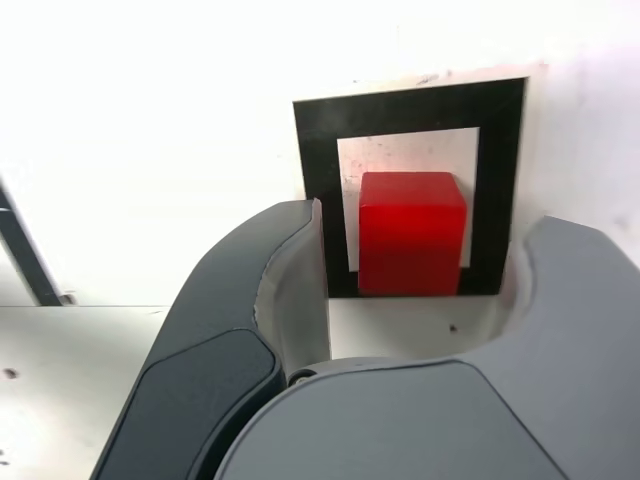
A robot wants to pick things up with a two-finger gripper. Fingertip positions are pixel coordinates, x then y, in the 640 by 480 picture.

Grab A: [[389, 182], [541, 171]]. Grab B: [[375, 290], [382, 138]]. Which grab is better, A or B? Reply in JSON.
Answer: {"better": "B", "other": "finger_hits_object"}

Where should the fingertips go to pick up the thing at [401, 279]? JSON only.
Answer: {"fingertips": [[338, 221], [476, 220]]}

